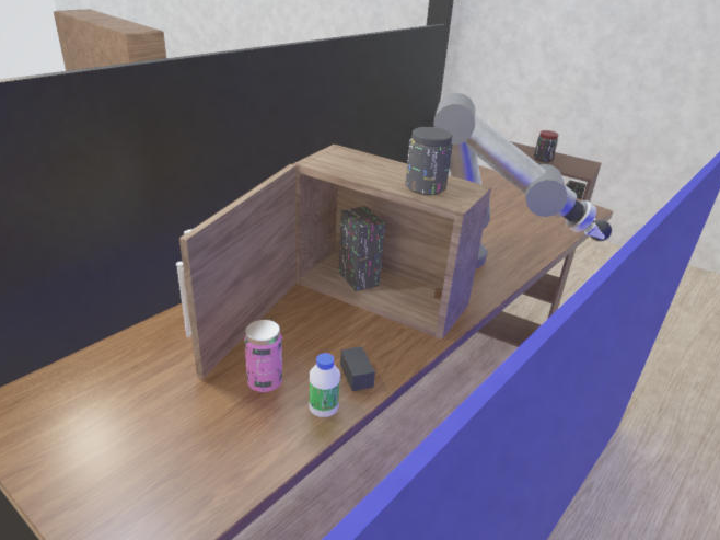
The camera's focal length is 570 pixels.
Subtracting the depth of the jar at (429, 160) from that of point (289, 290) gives 26.9 cm.
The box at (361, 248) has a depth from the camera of 130.2 cm.
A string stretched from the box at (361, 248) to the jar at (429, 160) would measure 28.4 cm.
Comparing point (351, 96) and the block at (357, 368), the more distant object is point (351, 96).
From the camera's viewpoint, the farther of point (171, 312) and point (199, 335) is point (171, 312).
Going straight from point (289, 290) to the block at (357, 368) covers 35.7 cm.
